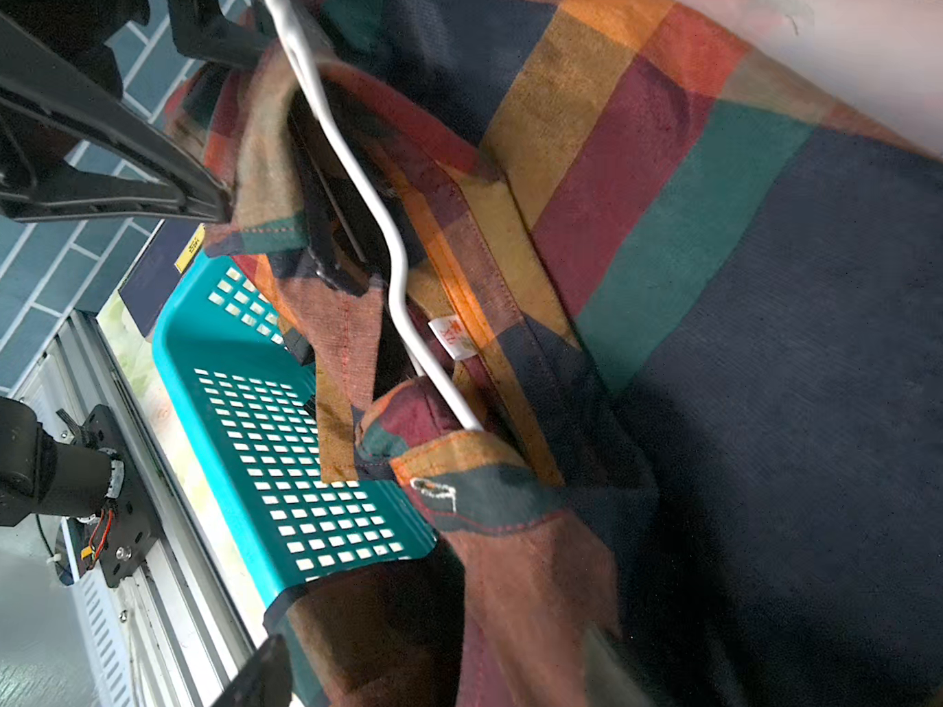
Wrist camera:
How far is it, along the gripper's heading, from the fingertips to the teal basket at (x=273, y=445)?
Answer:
The along-axis distance from the fingertips to the teal basket at (x=273, y=445) works out to 18.3 centimetres.
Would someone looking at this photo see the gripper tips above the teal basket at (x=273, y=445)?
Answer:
No.
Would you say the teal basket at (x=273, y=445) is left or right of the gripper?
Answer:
To grasp the teal basket at (x=273, y=445), the jaws have to slide left.
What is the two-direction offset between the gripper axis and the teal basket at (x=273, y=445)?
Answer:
In the end effector's frame, pointing the fingers straight at the teal basket at (x=273, y=445) calls for a shift of 9.8 centimetres left and 7.4 centimetres down.
